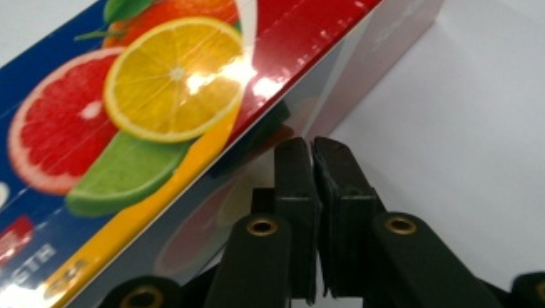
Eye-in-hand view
Estimate depth: the spot at 512,24. Use inches. Digits only.
6

Next: depth of the spot at 509,66 minus depth of the spot at 492,273. Use inches. Digits only.
1

What is the distance between the spot at 509,66 and the spot at 488,255, measured point to point? Use inches. Digits only.
3

Could you figure out which of the spot at 542,67 and the spot at 488,255 is farther away?
spot at 542,67

I'd like to know the distance between the spot at 492,273 and the spot at 443,46. Use inches. Digits only.
3

What's the range from the camera to the spot at 388,163? Use inches. Digits only.
5

how far the spot at 542,67 from the spot at 512,24
Use inches. Digits only.
1

What's the distance to the spot at 443,46 from the camera position? Use inches. Digits only.
6

